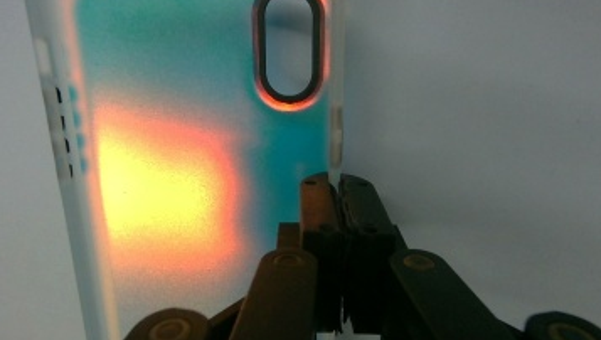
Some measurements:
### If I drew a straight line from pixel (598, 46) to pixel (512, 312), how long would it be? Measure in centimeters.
8.3 cm.

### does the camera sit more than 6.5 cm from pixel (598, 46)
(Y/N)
Y.

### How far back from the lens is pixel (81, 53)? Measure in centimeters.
10.4 cm.

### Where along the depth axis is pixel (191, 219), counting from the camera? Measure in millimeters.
123 mm.

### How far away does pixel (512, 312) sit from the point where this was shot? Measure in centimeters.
11.8 cm.

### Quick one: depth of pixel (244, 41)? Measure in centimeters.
10.8 cm.

